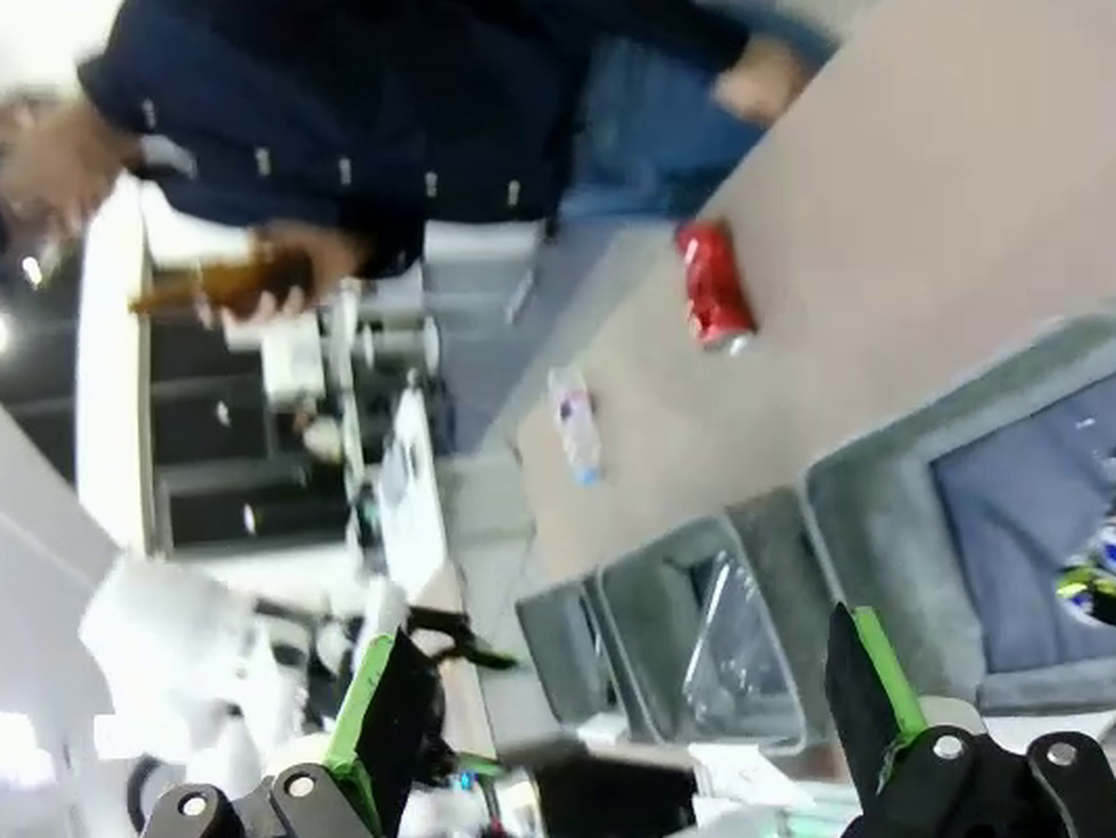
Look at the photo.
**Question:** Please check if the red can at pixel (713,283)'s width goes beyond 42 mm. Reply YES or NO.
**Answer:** YES

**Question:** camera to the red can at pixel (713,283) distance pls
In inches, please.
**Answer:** 27.8 in

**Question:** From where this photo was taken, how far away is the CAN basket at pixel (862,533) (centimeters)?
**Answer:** 52.3 cm

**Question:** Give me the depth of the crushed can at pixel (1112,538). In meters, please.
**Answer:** 0.376 m

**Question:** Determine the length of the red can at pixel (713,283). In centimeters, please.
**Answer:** 13.1 cm

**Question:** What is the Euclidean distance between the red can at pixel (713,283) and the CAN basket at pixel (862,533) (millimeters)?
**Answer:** 297 mm

